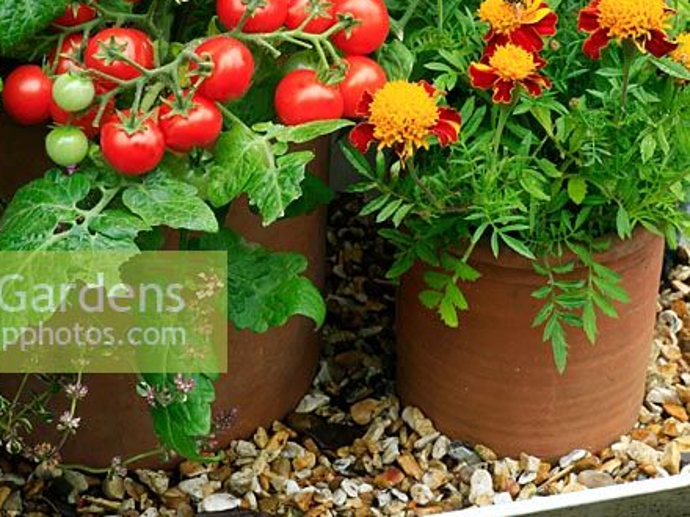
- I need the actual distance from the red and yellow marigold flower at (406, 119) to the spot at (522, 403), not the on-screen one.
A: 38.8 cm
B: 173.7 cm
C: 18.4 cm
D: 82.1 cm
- C: 18.4 cm
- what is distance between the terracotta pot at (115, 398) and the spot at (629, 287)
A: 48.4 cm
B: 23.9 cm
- B: 23.9 cm
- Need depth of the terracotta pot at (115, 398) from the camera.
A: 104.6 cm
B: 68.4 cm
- A: 104.6 cm
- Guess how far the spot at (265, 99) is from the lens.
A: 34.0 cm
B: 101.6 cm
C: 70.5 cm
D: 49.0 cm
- B: 101.6 cm
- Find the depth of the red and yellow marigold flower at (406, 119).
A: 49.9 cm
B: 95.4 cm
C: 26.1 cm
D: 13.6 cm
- B: 95.4 cm
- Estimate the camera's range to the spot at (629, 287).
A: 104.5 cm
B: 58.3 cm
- A: 104.5 cm
